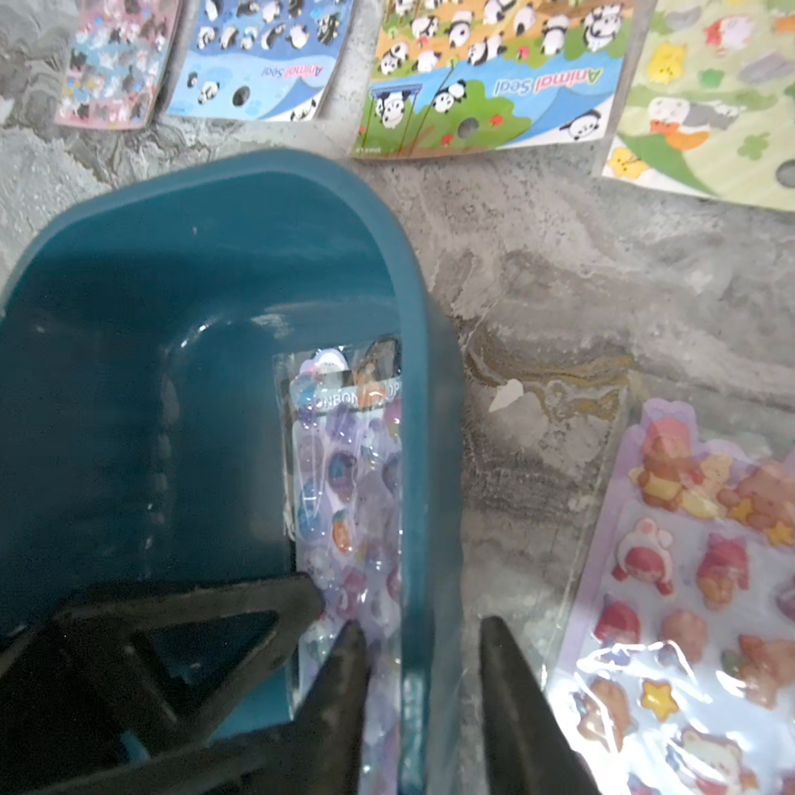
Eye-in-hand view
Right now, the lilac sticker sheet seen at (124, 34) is 33 centimetres from the gripper tips.
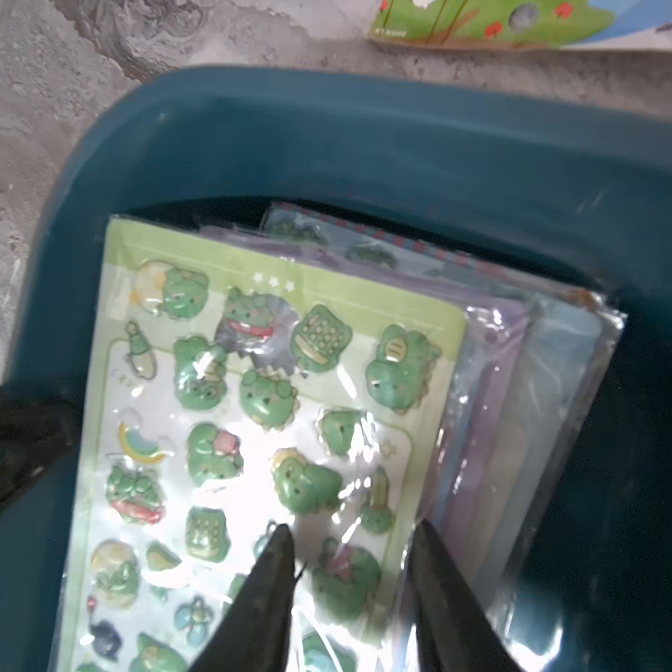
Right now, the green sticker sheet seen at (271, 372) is 5 centimetres from the gripper tips.
